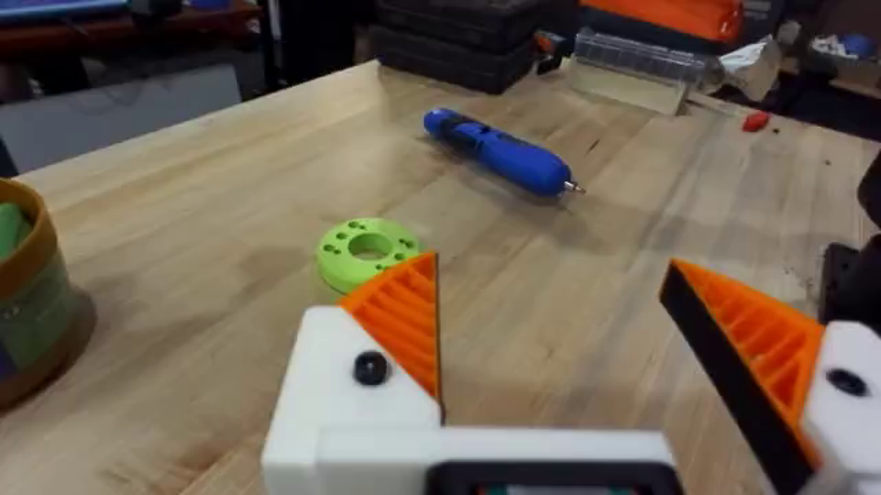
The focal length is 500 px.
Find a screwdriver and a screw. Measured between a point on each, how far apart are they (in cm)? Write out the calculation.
Screwdriver: at (515, 158), depth ≈ 55.0 cm
Screw: at (372, 363), depth ≈ 14.1 cm
Gap across the image ≈ 17.0 cm
Depth gap = 55.0 − 14.1 = 40.9 cm
Total distance = √(gap across the image² + depth gap²) = √(17.0² + 40.9²) = 44.3 cm
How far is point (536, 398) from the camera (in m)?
0.35
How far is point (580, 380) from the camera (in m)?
0.36
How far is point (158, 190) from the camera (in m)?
0.51
